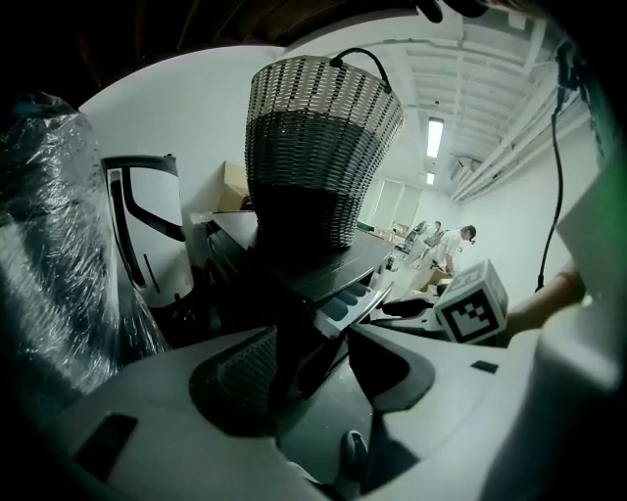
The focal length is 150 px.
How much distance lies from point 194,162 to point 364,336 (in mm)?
1493

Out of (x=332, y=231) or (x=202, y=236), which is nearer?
(x=332, y=231)

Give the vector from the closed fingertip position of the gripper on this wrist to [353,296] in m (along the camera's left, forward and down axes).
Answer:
(-0.078, 0.188, 0.041)

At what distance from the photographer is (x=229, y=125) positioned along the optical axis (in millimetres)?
959

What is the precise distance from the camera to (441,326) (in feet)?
0.465

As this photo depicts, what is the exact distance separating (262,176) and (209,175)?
3.879 feet

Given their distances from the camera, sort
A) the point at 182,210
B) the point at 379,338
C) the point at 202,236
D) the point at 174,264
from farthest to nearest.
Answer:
1. the point at 182,210
2. the point at 202,236
3. the point at 174,264
4. the point at 379,338

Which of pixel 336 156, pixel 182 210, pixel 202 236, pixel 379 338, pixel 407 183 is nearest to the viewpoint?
pixel 379 338

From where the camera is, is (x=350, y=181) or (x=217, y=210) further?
(x=217, y=210)

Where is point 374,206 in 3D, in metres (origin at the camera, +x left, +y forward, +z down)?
(-2.303, 5.098, -1.684)

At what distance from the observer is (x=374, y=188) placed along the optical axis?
16.246ft

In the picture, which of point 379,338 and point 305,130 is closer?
point 379,338

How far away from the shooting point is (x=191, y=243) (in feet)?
2.890

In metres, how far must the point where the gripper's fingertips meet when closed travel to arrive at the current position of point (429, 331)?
0.156

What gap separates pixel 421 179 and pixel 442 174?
2.815 feet

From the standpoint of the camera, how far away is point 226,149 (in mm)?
1056

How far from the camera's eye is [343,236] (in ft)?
1.258

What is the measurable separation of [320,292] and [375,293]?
6.92 inches

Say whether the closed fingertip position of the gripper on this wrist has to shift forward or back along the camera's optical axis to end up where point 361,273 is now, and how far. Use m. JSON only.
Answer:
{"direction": "forward", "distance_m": 0.179}

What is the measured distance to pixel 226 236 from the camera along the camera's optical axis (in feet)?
1.106

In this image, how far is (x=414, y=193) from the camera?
4282 mm

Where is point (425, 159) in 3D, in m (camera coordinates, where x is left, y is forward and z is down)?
(-2.599, 2.568, -2.128)

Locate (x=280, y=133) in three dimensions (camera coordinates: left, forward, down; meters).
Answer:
(0.063, 0.244, -0.237)

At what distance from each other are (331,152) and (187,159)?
1.287 meters

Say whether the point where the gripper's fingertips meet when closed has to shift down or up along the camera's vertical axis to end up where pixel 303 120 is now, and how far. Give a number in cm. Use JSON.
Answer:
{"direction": "up", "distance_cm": 30.5}

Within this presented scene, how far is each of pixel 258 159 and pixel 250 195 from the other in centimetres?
9.6

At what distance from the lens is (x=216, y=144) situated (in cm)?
95.9
